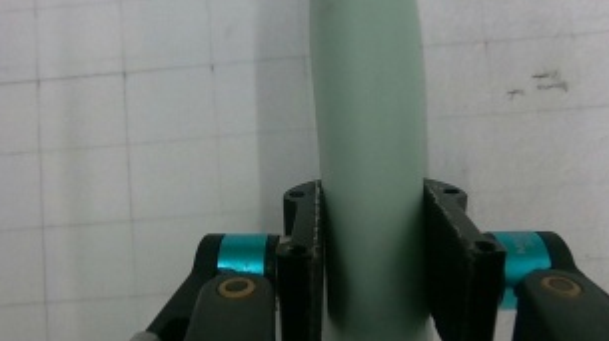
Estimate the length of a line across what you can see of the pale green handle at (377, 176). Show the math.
Actual size ≈ 2.0 cm
Opposite edges: (322, 180), (424, 174)
Size in the image = √((424 − 322)² + (180 − 174)²) = 102 px
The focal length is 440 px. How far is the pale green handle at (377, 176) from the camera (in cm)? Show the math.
Depth = focal length × actual size ÷ size in the image = 440 × 2.0 ÷ 102 = 8.6 cm
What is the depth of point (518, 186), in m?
0.11
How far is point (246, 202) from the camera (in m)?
0.11
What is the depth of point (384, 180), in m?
0.08
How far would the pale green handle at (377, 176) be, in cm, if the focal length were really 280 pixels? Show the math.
Depth = focal length × actual size ÷ size in the image = 280 × 2.0 ÷ 102 = 5.5 cm
